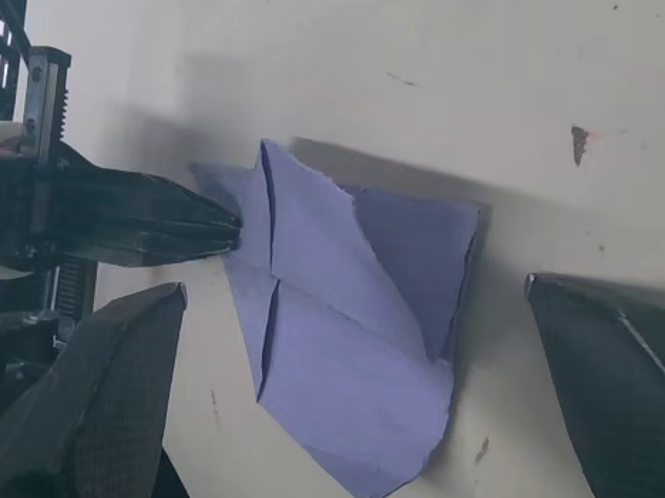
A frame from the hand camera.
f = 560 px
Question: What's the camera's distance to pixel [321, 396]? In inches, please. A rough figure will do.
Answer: 6

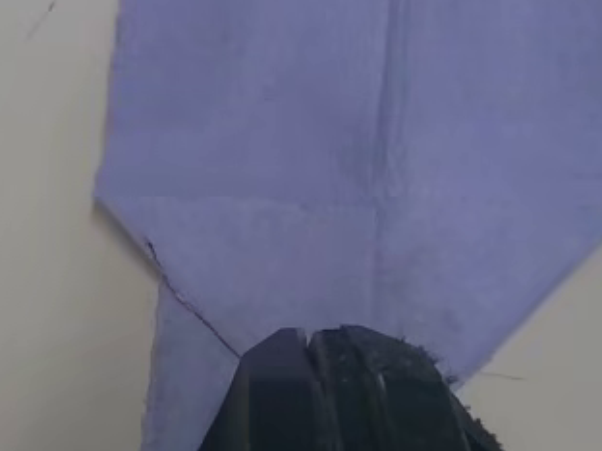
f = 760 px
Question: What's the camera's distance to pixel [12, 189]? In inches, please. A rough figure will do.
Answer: 5

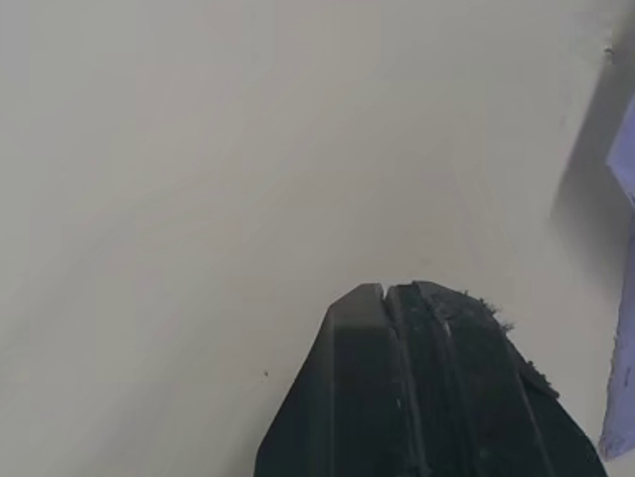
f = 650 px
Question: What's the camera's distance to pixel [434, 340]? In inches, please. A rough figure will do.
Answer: 3

